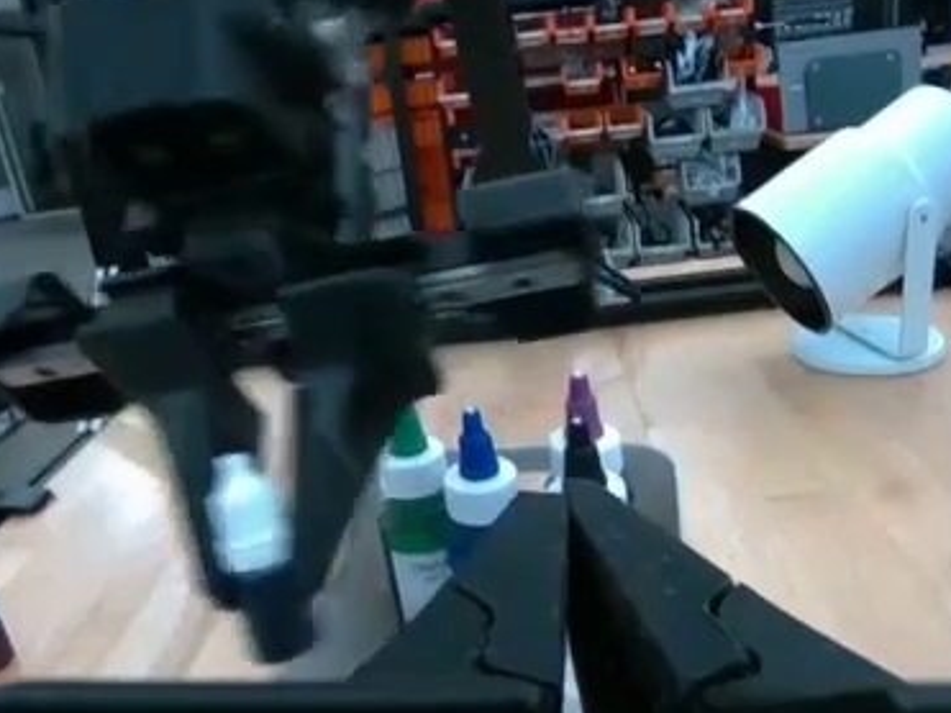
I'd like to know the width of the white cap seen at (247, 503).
1.6 cm

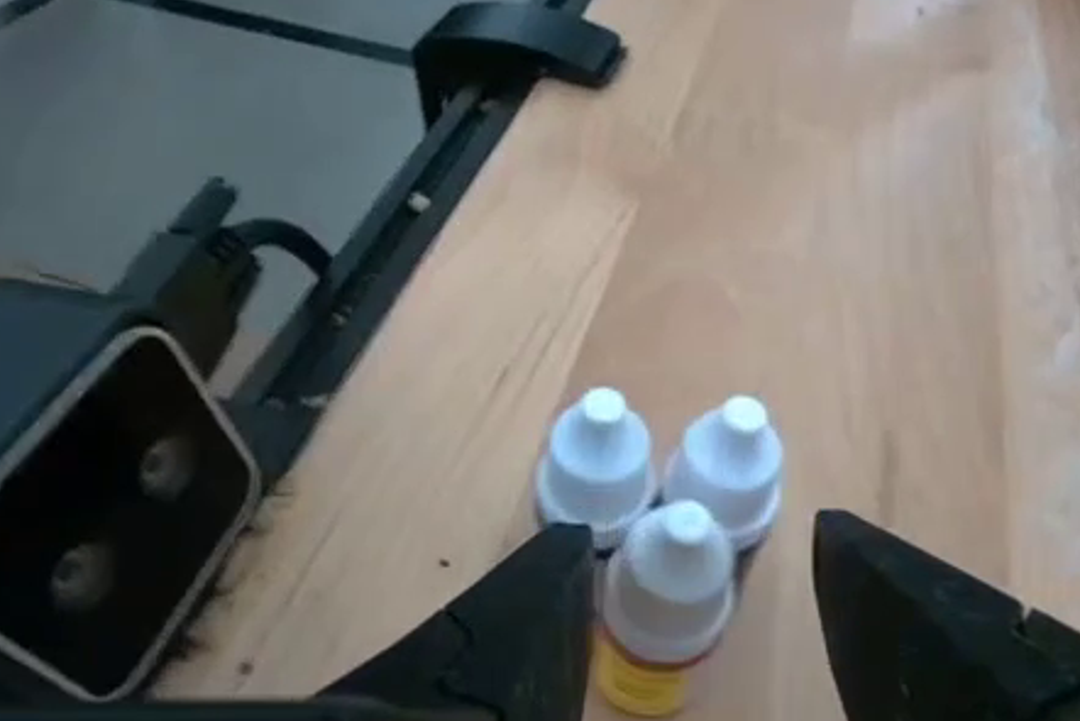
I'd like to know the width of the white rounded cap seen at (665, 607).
1.7 cm

